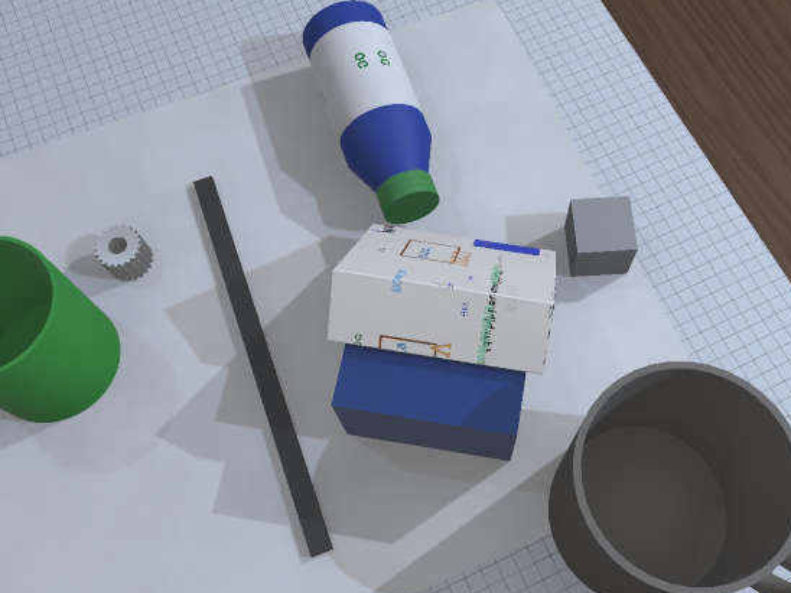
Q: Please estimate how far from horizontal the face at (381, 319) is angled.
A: about 41 degrees
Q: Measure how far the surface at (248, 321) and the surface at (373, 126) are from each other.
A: about 11.7cm
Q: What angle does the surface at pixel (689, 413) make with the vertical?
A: about 0 degrees
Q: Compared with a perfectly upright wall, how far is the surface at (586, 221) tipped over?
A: about 90 degrees
